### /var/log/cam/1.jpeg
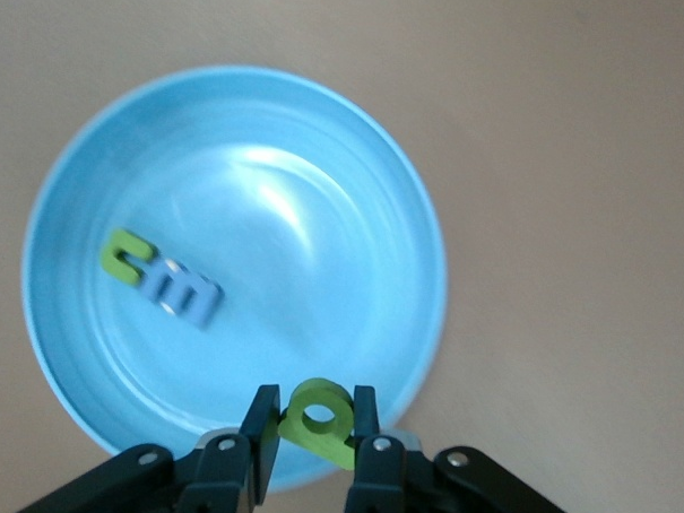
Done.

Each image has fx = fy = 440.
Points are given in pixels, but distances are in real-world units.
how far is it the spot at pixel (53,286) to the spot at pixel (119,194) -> The spot at pixel (53,286) and the spot at pixel (119,194) are 5.5 centimetres apart.
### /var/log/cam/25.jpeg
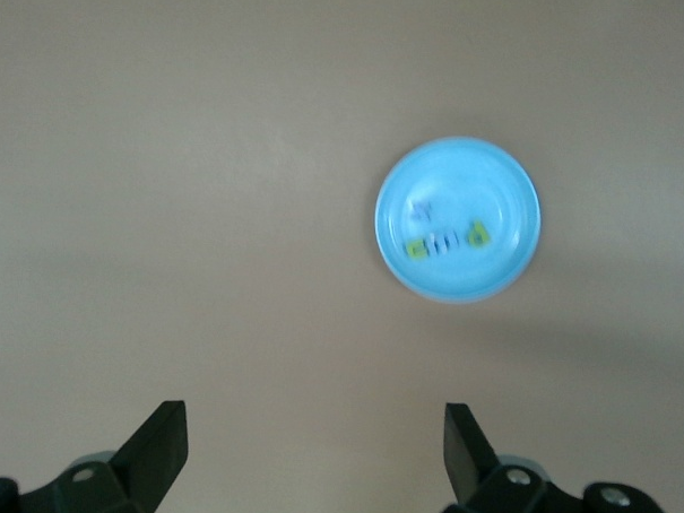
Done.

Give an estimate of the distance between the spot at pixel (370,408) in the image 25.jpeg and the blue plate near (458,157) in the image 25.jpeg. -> In the real scene, the spot at pixel (370,408) in the image 25.jpeg and the blue plate near (458,157) in the image 25.jpeg are separated by 36.0 centimetres, point to point.
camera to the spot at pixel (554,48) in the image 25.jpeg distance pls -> In camera coordinates, the spot at pixel (554,48) in the image 25.jpeg has a depth of 52.8 centimetres.
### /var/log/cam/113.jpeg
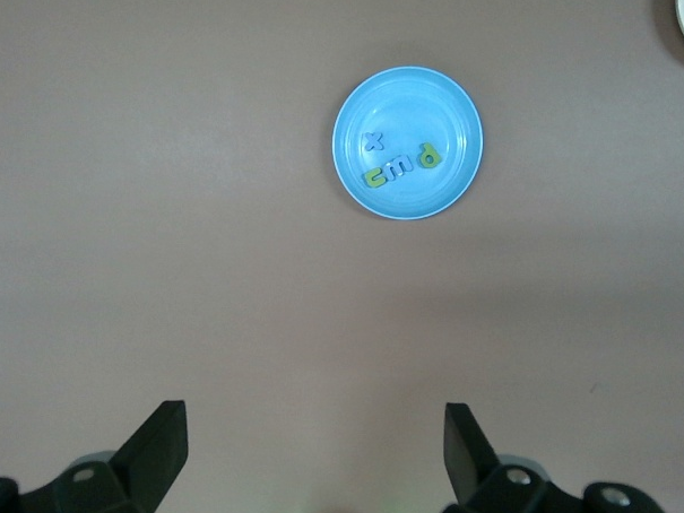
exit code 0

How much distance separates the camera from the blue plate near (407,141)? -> From the lens, the blue plate near (407,141) is about 60.5 centimetres away.
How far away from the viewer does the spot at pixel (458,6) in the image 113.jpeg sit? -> The spot at pixel (458,6) in the image 113.jpeg has a depth from the camera of 57.9 centimetres.
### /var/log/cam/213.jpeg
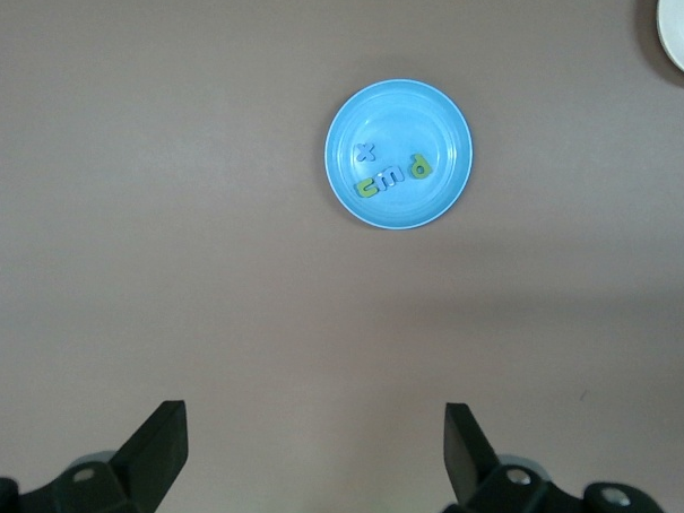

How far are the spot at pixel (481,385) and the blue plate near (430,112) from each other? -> The blue plate near (430,112) lies at a distance from the spot at pixel (481,385) of about 41.1 centimetres.
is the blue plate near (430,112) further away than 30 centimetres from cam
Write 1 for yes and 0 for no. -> 1
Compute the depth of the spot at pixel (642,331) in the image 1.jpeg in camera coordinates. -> The camera is separated from the spot at pixel (642,331) in the image 1.jpeg by 22.4 centimetres.
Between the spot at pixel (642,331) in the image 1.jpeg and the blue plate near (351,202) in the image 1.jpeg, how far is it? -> In the real scene, the blue plate near (351,202) in the image 1.jpeg and the spot at pixel (642,331) in the image 1.jpeg are separated by 16.5 centimetres, point to point.
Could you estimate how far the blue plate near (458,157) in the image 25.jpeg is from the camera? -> The distance between the lens and the blue plate near (458,157) in the image 25.jpeg is 54.7 centimetres.
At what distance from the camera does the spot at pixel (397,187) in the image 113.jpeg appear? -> The estimated depth of the spot at pixel (397,187) in the image 113.jpeg from the camera is 61.4 centimetres.
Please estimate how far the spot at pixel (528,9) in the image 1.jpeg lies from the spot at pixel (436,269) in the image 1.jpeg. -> In the real scene, the spot at pixel (528,9) in the image 1.jpeg and the spot at pixel (436,269) in the image 1.jpeg are separated by 14.9 centimetres, point to point.
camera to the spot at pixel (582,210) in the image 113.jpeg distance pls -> The camera sees the spot at pixel (582,210) in the image 113.jpeg at a depth of 61.6 centimetres.
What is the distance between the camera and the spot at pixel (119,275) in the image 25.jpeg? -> The estimated depth of the spot at pixel (119,275) in the image 25.jpeg from the camera is 65.0 centimetres.
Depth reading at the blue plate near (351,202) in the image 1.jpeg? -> From the lens, the blue plate near (351,202) in the image 1.jpeg is about 22.2 centimetres away.
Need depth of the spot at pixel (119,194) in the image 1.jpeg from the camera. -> Along the camera's viewing axis, the spot at pixel (119,194) in the image 1.jpeg is 22.1 centimetres out.
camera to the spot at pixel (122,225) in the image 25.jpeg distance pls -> The range from the camera to the spot at pixel (122,225) in the image 25.jpeg is 64.0 centimetres.
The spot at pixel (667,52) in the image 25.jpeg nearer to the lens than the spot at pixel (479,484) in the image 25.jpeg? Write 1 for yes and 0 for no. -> 0
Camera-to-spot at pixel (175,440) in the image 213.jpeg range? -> From where the picture was taken, the spot at pixel (175,440) in the image 213.jpeg is about 14.2 centimetres away.
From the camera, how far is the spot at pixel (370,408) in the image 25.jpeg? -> The scene depth at the spot at pixel (370,408) in the image 25.jpeg is 61.3 centimetres.
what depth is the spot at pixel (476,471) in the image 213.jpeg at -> The range from the camera to the spot at pixel (476,471) in the image 213.jpeg is 11.4 centimetres.
